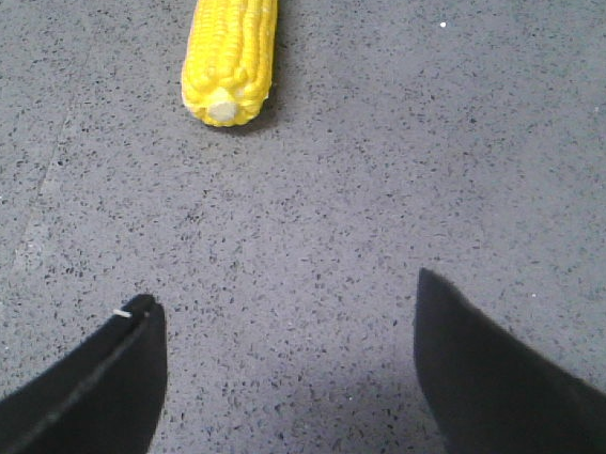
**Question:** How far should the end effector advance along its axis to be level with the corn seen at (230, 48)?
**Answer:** 0.180 m.

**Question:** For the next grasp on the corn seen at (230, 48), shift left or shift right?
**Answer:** Left, as far as I can tell.

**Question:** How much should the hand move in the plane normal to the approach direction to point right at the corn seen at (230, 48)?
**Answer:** Shift 0.032 m to the left and 0.042 m up.

